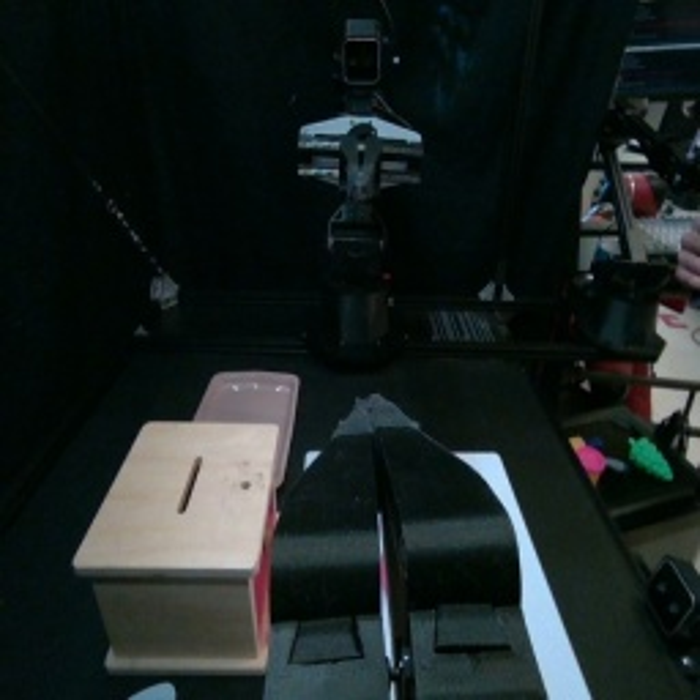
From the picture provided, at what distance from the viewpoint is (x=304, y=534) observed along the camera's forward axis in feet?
0.25

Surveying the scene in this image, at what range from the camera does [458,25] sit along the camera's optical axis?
2.501 feet

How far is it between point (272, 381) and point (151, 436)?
0.885ft

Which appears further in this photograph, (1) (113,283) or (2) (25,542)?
(1) (113,283)

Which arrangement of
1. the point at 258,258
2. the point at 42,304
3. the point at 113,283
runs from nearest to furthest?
the point at 42,304 → the point at 113,283 → the point at 258,258

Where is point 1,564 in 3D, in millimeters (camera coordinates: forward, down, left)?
(453, 168, 377)

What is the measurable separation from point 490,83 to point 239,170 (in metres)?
0.50

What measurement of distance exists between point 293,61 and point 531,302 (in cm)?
58.4

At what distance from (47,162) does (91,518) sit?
37.2 cm

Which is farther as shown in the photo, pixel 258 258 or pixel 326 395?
pixel 258 258

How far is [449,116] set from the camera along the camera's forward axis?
0.81m

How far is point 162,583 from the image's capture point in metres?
0.34

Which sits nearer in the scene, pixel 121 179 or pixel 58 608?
pixel 58 608

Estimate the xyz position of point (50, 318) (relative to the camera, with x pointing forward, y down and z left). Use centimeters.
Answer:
(59.5, -4.0, 42.6)

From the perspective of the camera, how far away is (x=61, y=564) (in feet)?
1.49

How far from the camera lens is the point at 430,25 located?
0.76m

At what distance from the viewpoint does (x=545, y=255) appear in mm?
864

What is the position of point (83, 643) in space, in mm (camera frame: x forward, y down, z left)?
(395, 202, 252)

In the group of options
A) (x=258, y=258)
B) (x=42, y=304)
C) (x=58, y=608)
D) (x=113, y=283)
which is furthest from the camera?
(x=258, y=258)

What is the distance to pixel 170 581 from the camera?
0.33 m

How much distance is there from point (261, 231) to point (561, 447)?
0.64m

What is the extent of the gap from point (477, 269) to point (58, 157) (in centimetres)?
75.5

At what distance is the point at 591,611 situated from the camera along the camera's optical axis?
427 mm
